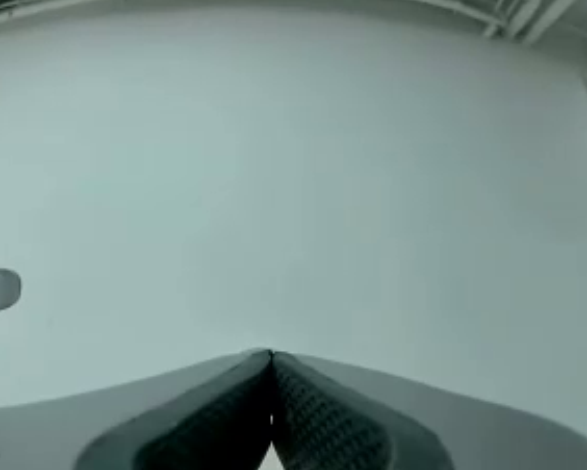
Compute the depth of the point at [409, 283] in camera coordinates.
1030 millimeters.
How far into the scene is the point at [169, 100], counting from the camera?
1115 millimeters.
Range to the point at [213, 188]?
1045 millimeters.
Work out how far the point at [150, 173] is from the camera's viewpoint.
1037 millimeters.
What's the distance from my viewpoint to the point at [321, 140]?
1132 millimeters.
